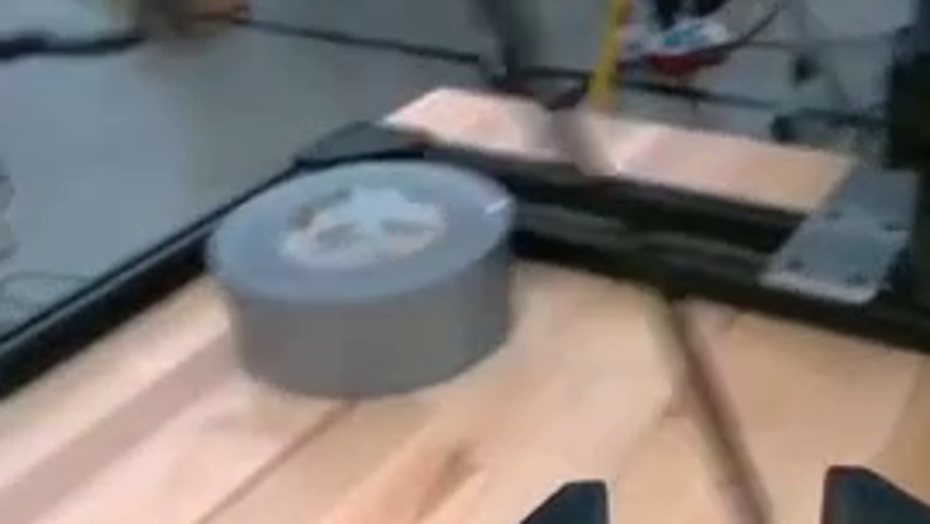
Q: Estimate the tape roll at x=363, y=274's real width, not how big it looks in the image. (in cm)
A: 12.7 cm
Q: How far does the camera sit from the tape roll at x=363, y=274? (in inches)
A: 18.8 in
